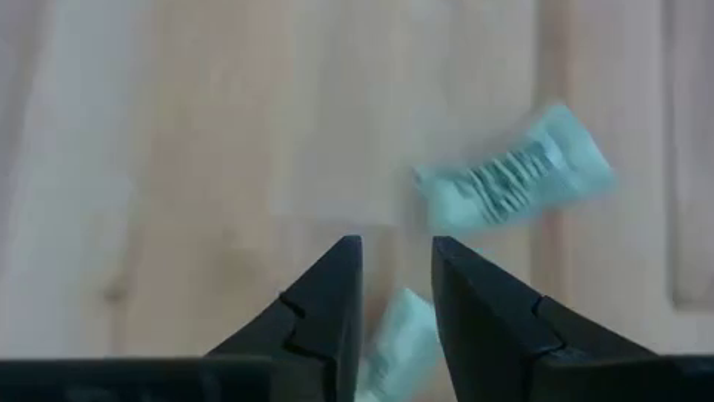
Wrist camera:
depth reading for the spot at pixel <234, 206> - 16 centimetres
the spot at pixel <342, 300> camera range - 8 centimetres
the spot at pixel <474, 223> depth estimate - 15 centimetres
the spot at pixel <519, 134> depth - 16 centimetres
